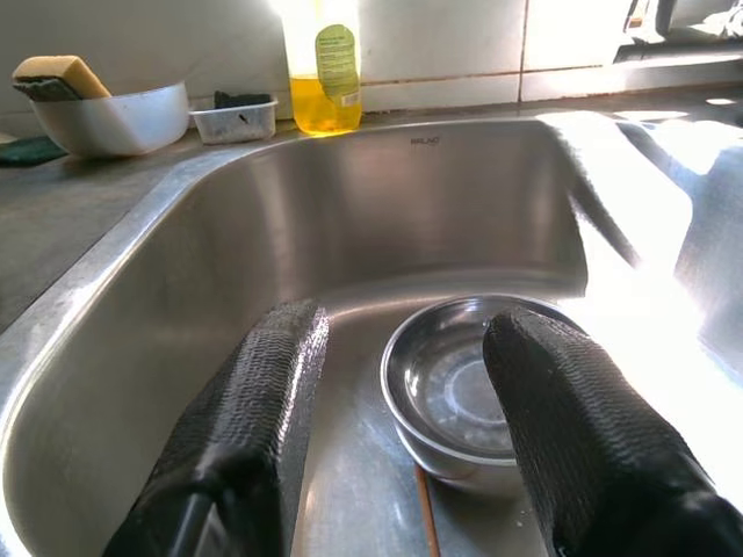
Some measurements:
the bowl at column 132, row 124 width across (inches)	2.1
